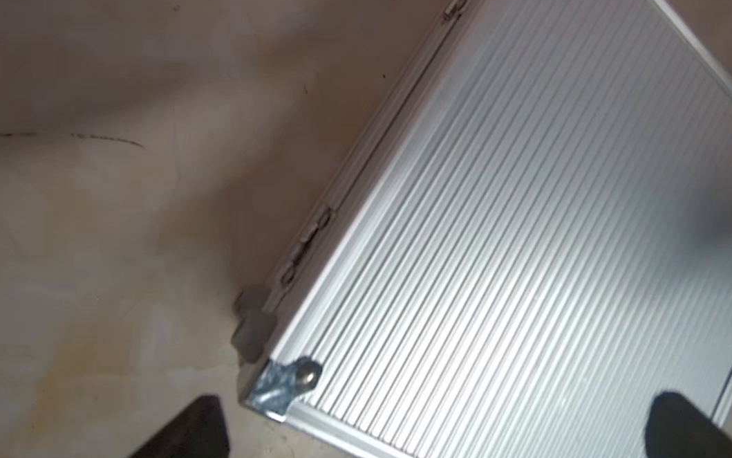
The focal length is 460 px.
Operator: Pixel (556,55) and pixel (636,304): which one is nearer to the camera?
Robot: In the comparison between pixel (556,55) and pixel (636,304), the closer to the camera is pixel (556,55).
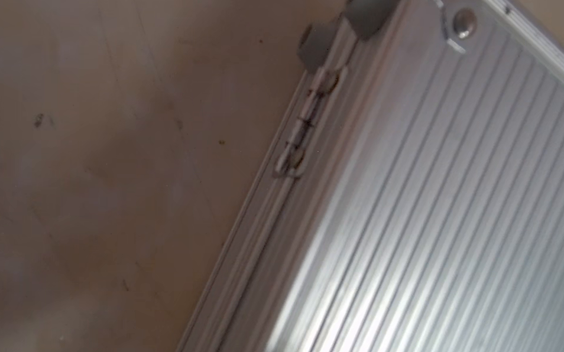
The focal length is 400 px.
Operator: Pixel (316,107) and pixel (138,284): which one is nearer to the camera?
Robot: In the comparison between pixel (316,107) and pixel (138,284), the closer to the camera is pixel (316,107).
